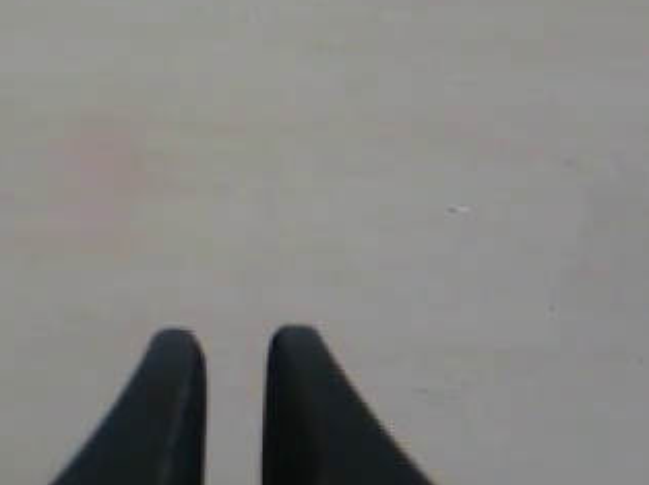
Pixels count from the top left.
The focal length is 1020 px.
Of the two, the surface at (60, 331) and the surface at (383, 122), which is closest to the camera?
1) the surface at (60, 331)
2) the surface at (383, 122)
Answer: 1)
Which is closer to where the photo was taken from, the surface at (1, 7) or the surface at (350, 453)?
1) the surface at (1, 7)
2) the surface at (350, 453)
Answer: 2)
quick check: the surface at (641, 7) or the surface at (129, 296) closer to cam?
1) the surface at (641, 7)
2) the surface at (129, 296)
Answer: 2)
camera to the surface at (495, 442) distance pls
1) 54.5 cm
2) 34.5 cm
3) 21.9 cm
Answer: 2)
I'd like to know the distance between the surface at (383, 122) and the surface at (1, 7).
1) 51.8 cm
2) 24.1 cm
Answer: 2)
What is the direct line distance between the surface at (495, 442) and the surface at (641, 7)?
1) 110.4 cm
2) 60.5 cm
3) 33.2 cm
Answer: 3)
